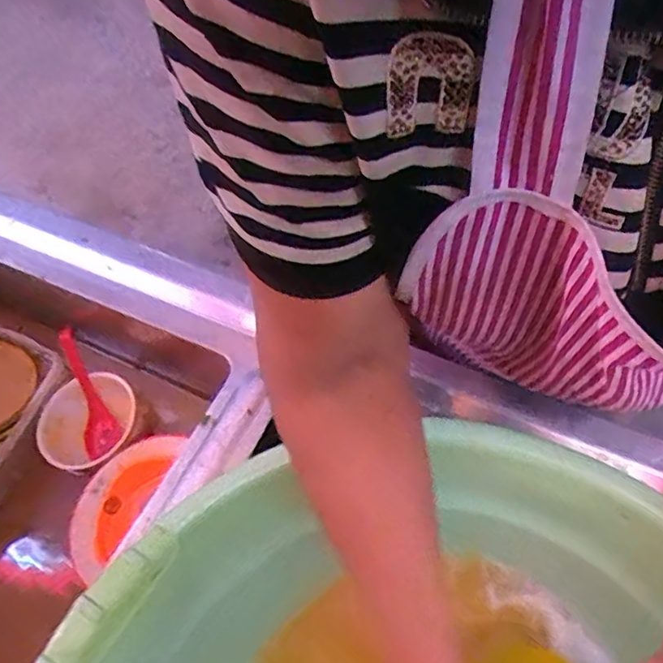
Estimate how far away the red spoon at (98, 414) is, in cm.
66.9
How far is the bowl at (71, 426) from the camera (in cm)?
66.6
